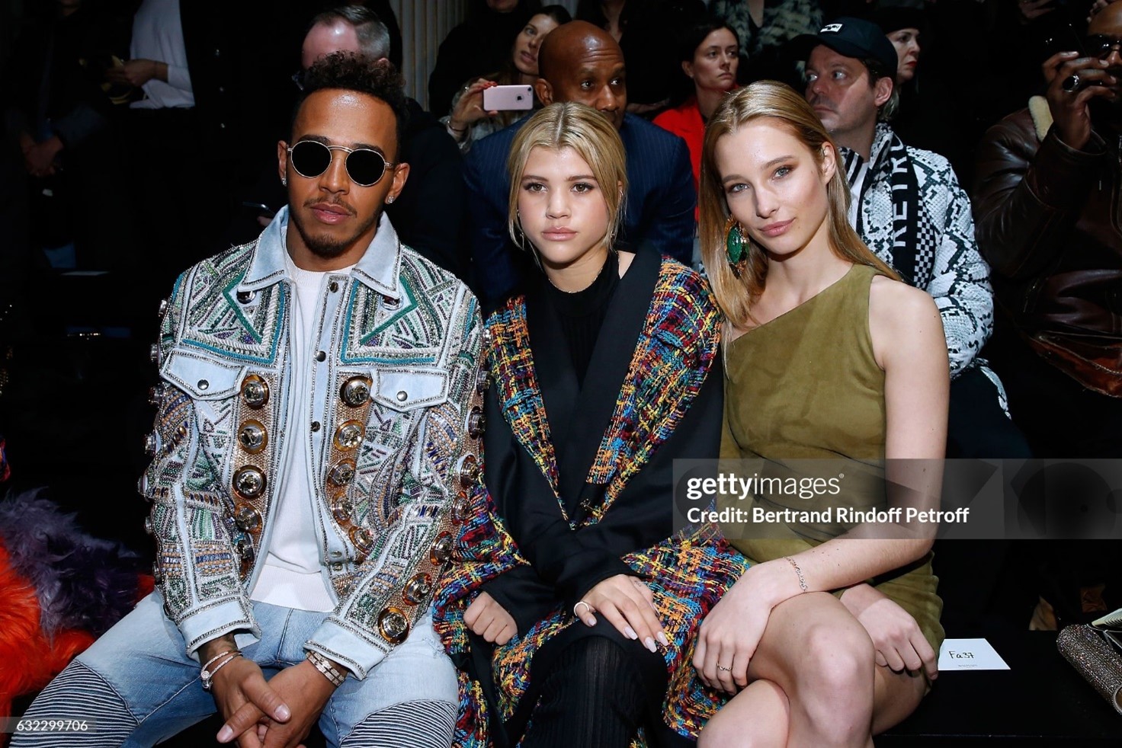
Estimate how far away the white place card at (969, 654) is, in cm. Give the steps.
Edge pixels: (937, 667), (1008, 666)
True size ≈ 19.4 cm
Size in the image = √((1008 - 937)² + (667 - 666)²) = 71 px
Focal length ≈ 1040 px
Distance from the camera = focal length × true size / size in the image = 1040 × 19.4 / 71 = 284.2 cm
